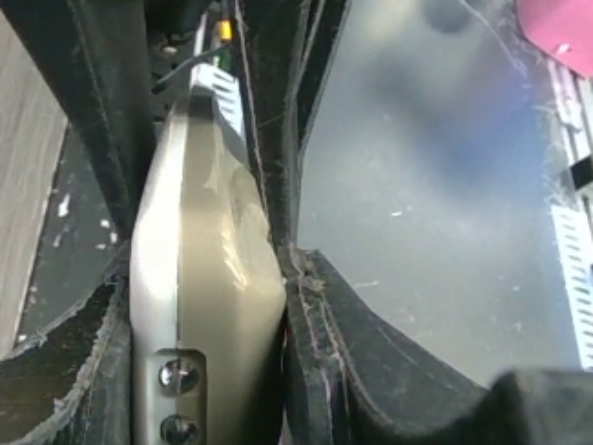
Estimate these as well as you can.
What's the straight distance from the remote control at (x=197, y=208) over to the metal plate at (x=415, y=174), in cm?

59.9 cm

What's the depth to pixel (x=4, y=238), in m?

0.466 m

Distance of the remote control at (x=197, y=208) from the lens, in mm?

110 mm

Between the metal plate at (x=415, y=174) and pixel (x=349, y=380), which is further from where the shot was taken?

The metal plate at (x=415, y=174)

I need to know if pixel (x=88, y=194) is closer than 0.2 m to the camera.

No

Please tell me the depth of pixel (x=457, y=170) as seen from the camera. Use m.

0.734 m

